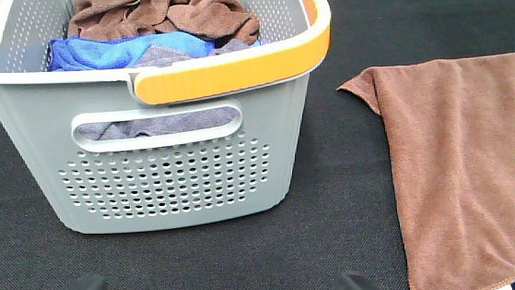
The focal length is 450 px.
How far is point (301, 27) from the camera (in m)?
0.378
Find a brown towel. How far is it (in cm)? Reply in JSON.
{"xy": [446, 111], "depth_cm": 51.8}
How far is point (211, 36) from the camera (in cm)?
54.8
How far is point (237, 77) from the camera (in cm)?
28.8
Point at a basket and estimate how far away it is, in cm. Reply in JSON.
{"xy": [227, 171], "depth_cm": 38.0}
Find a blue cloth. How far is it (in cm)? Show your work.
Pixel: (74, 53)
Endpoints: (51, 55), (214, 46)
Span in the image = √((214 - 51)² + (55 - 46)²) = 163 px
Real span ≈ 18.5 cm
Distance = focal length × real span / span in the image = 450 × 18.5 / 163 = 51.1 cm
